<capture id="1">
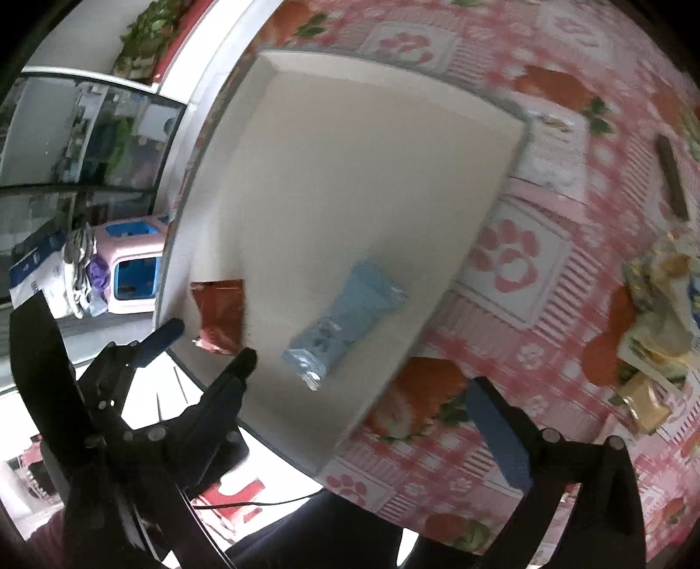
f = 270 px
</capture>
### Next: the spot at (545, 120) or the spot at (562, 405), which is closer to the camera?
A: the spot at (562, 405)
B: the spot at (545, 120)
B

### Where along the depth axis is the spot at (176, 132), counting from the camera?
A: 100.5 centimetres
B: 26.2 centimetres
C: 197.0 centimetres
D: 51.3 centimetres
A

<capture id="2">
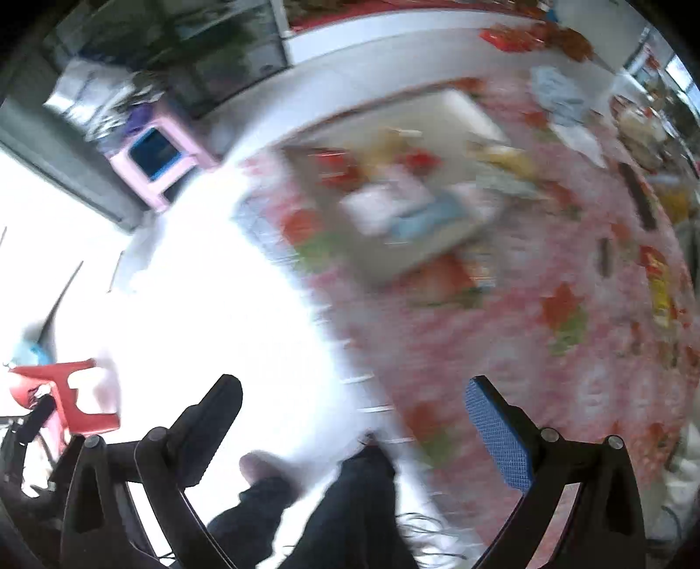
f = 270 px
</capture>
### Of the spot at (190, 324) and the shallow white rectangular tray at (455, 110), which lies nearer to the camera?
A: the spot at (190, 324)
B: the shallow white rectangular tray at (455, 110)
B

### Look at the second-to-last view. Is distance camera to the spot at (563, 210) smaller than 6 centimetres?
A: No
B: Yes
A

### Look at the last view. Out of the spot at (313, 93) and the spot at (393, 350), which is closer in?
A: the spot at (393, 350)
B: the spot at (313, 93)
A

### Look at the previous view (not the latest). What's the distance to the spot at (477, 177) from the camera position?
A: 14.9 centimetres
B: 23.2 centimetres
A

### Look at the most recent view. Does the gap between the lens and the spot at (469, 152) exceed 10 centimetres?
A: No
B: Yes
B

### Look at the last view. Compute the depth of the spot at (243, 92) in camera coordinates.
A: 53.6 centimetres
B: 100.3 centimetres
B

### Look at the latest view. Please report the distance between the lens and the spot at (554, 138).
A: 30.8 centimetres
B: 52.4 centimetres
A

